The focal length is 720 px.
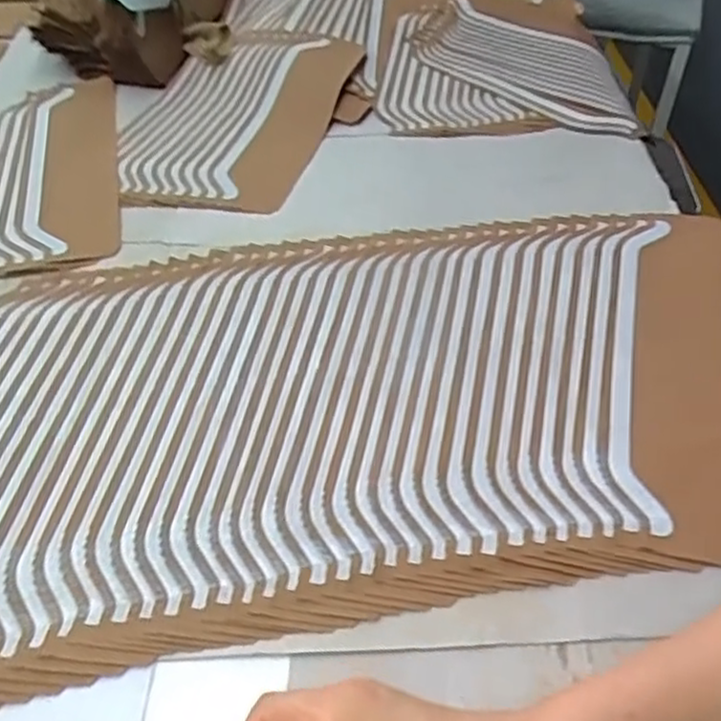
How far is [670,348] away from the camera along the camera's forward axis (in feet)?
2.265

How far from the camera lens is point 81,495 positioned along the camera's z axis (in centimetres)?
52.5

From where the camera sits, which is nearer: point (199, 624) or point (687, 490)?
point (199, 624)

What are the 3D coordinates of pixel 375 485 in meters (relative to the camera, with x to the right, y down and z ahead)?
(0.011, 0.092, 0.530)

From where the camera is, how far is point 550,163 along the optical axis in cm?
100.2

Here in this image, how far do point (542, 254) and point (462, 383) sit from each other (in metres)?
0.212

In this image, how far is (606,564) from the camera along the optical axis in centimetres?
48.0

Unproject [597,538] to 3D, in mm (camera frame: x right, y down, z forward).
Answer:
(161, 122, 490)

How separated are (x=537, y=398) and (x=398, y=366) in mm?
121

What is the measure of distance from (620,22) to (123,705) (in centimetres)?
201.1

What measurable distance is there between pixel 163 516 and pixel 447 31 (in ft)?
3.100

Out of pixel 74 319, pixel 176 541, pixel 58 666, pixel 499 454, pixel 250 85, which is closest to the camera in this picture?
pixel 58 666

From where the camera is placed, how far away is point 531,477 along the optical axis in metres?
0.531

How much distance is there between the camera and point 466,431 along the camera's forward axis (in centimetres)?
56.4

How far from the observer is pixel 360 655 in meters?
0.445

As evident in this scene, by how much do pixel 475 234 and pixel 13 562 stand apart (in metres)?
0.521

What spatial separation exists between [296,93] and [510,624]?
2.902 ft

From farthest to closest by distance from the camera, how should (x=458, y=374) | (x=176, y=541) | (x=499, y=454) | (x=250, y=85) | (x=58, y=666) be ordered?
(x=250, y=85)
(x=458, y=374)
(x=499, y=454)
(x=176, y=541)
(x=58, y=666)

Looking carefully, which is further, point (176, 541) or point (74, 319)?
point (74, 319)

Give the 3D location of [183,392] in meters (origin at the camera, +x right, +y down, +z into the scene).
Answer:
(-0.147, 0.026, 0.594)

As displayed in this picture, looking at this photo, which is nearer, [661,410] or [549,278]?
[661,410]

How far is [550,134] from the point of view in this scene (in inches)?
36.99

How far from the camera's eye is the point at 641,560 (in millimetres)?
482
